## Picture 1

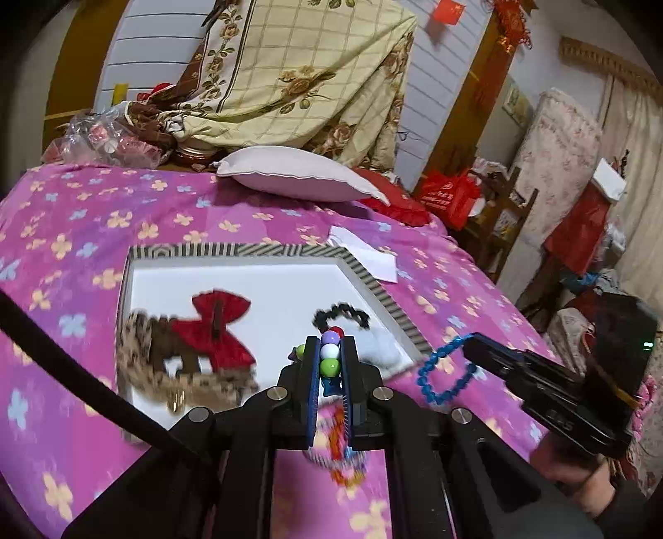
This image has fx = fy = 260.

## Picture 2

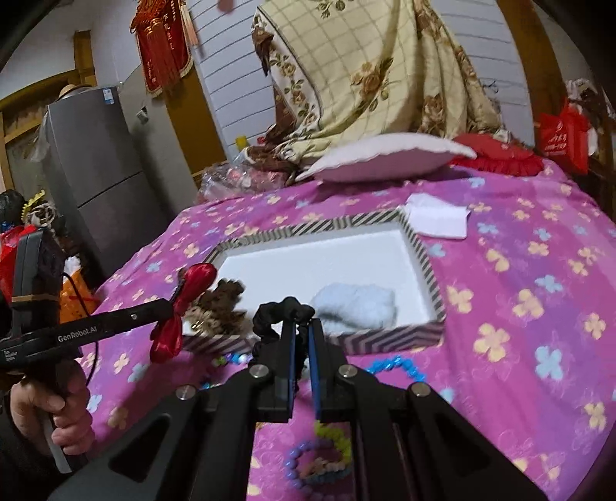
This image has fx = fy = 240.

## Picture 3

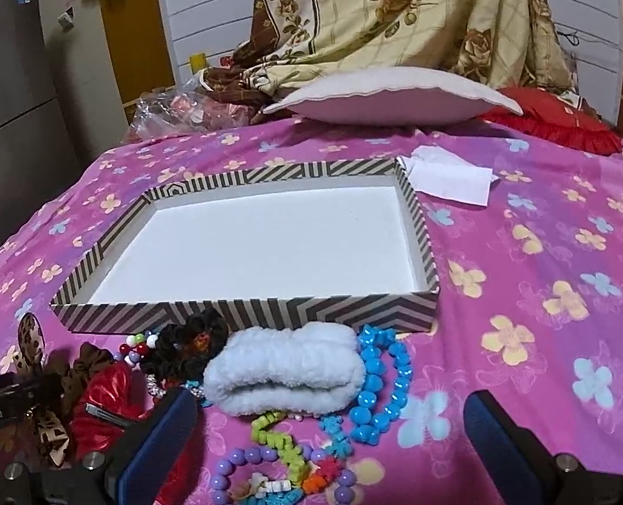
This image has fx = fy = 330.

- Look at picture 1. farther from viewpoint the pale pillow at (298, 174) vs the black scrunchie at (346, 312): the pale pillow
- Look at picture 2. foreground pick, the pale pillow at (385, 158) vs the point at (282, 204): the pale pillow at (385, 158)
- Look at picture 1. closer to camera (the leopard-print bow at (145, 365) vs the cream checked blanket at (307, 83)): the leopard-print bow
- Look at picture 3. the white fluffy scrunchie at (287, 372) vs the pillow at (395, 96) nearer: the white fluffy scrunchie
